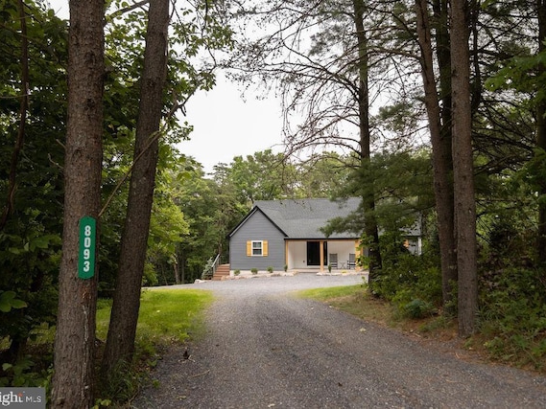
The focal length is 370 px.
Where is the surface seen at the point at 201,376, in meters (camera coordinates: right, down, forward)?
(-0.83, 1.99, 4.29)

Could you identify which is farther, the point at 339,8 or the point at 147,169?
the point at 339,8

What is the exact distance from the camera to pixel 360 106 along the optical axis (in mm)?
9830

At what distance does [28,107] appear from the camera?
4180 mm

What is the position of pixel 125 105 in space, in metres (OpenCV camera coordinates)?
(-1.93, -1.29, 4.91)

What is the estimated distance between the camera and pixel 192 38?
5668 millimetres

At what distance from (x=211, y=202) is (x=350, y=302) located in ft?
79.4

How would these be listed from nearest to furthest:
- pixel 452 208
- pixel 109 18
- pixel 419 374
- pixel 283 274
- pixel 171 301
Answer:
1. pixel 419 374
2. pixel 109 18
3. pixel 452 208
4. pixel 171 301
5. pixel 283 274

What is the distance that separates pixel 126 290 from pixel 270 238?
2108cm

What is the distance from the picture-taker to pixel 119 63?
5.20 metres

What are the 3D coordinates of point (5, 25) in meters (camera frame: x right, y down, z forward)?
(-2.64, -1.77, 3.75)

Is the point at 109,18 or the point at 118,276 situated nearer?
the point at 118,276

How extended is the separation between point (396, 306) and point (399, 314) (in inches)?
27.8

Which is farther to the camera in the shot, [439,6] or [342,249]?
[342,249]

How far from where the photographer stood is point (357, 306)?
28.4 feet

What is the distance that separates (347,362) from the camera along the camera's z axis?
15.0 feet

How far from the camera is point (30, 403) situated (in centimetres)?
315

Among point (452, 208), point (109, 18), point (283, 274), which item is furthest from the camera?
point (283, 274)

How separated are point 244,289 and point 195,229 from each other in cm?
1916

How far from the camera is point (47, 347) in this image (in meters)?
5.34

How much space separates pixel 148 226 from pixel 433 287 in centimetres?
555

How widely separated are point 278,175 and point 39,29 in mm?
5723

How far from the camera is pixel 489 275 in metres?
6.72
